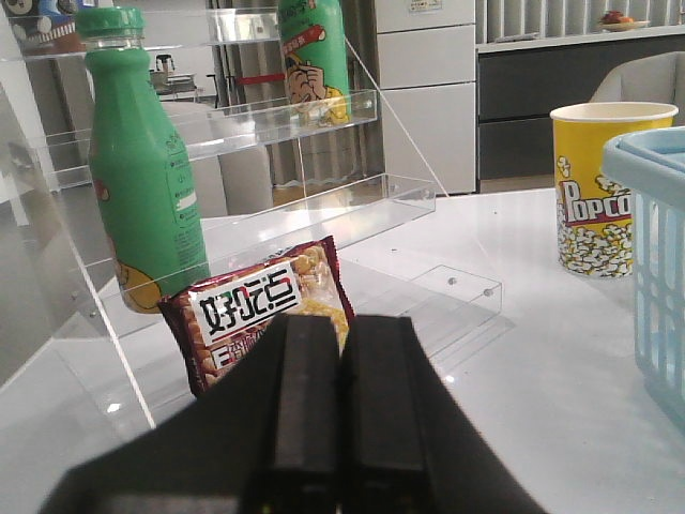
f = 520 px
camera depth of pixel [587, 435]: 14 inches.
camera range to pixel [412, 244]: 29 inches.
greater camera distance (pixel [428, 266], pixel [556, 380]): Pixel [428, 266].
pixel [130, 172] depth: 14 inches.
